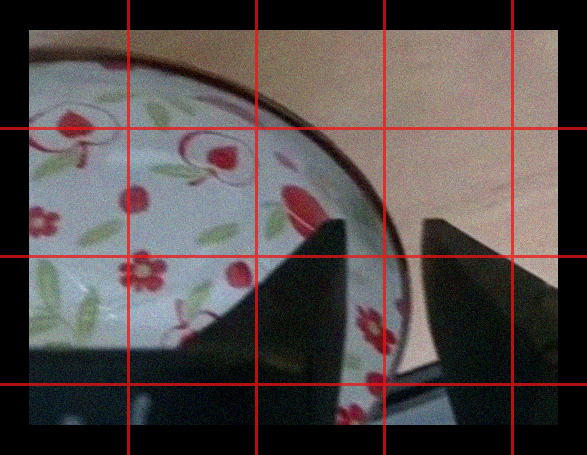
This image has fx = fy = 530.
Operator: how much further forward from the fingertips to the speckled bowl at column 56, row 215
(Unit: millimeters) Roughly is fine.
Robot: 12 mm
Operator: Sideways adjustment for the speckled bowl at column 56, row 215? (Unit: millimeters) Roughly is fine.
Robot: left: 75 mm
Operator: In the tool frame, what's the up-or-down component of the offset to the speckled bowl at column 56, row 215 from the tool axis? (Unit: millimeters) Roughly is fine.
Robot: up: 1 mm
